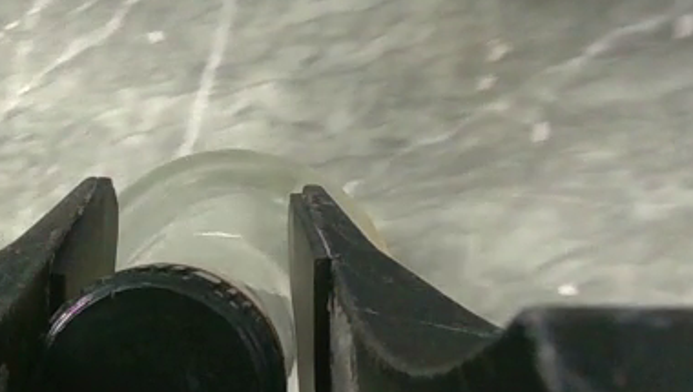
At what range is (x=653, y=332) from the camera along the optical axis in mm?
37

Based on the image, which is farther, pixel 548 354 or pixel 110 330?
pixel 110 330

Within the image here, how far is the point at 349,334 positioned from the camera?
82 mm

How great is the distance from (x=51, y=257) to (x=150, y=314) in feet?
0.067

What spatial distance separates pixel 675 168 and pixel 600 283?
57 millimetres

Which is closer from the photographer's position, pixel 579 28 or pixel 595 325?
pixel 595 325

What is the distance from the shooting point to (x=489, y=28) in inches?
14.22

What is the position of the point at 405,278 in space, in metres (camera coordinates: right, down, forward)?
(0.007, 0.010, 0.100)

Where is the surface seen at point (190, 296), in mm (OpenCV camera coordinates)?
(-18, 11, 89)

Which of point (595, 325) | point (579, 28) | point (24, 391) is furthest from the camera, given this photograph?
point (579, 28)

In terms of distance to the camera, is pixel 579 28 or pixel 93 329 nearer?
pixel 93 329

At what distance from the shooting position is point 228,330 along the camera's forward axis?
3.49 inches

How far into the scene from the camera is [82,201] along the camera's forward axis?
4.99 inches

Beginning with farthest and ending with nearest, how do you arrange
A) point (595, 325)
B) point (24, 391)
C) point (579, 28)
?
point (579, 28), point (24, 391), point (595, 325)

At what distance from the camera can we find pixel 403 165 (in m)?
0.365

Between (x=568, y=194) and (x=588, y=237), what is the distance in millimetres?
20

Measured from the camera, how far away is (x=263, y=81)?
376mm

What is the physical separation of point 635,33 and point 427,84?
0.090 metres

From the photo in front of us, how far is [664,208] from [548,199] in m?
0.045

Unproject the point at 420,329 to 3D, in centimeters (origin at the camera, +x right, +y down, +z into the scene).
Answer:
(0.7, 1.3, 8.3)

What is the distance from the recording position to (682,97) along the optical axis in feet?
1.144

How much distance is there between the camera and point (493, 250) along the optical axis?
1.174 ft

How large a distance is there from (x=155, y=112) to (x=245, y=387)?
0.313 metres
